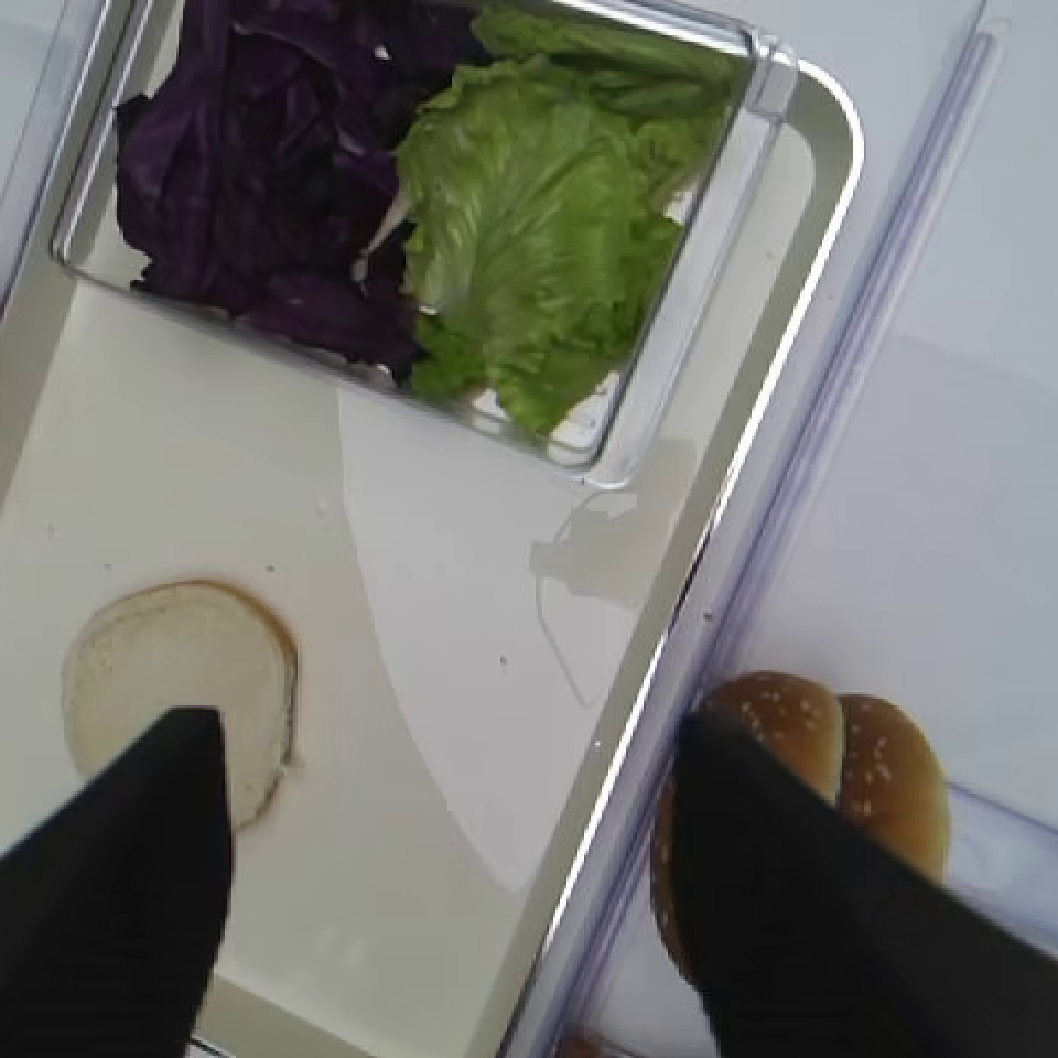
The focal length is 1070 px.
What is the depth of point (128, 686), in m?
0.384
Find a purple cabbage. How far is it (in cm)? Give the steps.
Location: (254, 175)
Endpoints: (117, 120), (394, 185)
Size in pixels = √((394 - 117)² + (185 - 120)²) = 285 px
Physical size ≈ 9.1 cm
Depth = focal length × physical size / size in pixels = 1070 × 9.1 / 285 = 34.2 cm
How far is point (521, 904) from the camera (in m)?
0.369
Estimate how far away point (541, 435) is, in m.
0.362
